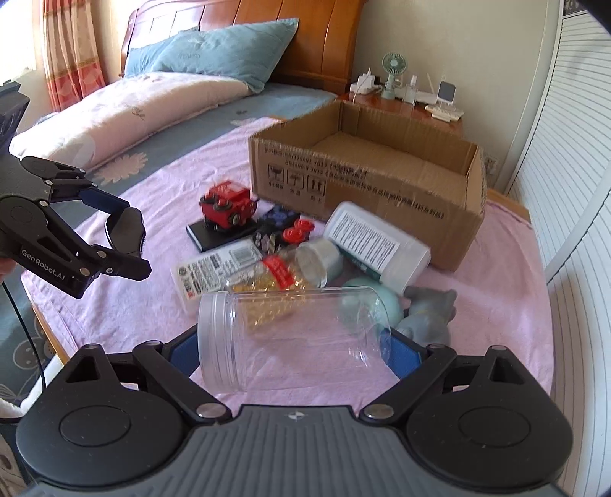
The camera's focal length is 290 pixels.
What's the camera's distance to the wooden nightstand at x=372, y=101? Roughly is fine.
914 millimetres.
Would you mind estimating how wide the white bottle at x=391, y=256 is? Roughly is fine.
43 millimetres.
